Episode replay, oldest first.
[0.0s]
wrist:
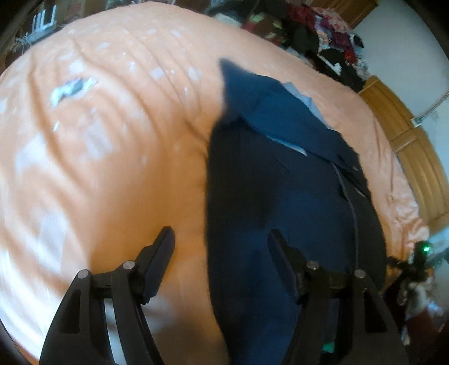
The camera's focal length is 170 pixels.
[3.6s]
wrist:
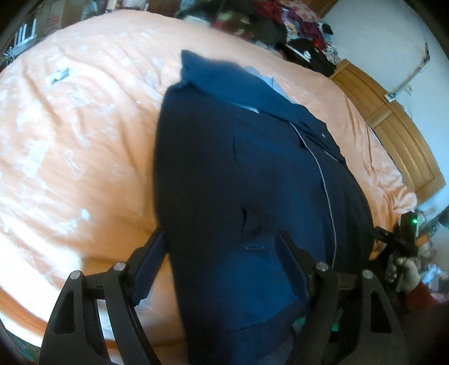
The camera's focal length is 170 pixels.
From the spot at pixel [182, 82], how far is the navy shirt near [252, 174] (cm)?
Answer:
18.8
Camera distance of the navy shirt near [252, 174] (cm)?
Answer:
19.3
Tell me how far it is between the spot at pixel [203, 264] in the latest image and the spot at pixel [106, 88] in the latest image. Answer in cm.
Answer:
24.1
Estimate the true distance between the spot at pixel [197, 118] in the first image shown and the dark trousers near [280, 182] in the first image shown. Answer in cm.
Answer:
12.7
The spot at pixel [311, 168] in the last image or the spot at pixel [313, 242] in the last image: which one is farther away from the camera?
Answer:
spot at pixel [311, 168] in the last image
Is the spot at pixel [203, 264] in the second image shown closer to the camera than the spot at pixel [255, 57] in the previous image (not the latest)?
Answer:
yep
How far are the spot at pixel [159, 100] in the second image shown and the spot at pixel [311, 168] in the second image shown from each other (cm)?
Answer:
25.3
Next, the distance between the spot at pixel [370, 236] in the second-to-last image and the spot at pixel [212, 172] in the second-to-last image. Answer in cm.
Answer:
35.7
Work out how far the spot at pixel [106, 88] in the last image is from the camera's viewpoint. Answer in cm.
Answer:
16.5
